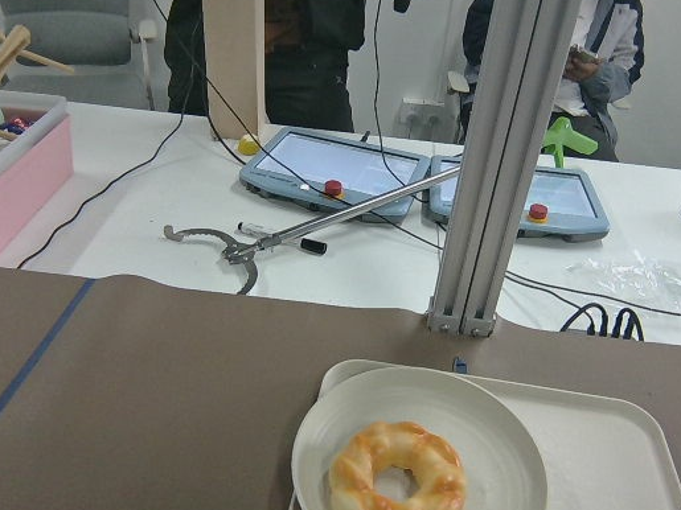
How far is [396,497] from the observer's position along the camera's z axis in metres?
0.47

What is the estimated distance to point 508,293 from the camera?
872mm

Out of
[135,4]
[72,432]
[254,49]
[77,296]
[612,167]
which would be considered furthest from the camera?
[135,4]

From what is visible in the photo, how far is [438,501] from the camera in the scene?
0.44 meters

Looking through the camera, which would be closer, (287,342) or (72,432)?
(72,432)

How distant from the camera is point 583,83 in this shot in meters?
1.92

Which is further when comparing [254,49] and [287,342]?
[254,49]

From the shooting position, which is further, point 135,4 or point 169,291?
point 135,4

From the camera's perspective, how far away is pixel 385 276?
88.7cm

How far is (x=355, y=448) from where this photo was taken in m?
0.47

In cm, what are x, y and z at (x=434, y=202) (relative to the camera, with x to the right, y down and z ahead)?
(15.6, -8.7, 101.4)

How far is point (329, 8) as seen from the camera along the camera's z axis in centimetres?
145.6

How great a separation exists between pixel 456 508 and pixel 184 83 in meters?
1.28

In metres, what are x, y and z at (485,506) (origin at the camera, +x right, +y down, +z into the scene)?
(0.112, 0.195, 0.469)

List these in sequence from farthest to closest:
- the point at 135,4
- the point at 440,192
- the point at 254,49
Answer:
the point at 135,4 > the point at 254,49 > the point at 440,192

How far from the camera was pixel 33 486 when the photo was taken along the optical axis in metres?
0.47

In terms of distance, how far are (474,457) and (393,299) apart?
0.36 m

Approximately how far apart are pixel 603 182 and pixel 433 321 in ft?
2.39

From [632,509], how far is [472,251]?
254mm

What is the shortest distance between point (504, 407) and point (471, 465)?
0.06 meters

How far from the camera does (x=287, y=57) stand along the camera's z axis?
1.45 metres

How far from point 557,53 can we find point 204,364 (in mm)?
409

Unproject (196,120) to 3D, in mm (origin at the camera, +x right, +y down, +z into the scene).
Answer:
(-297, -277, 1288)
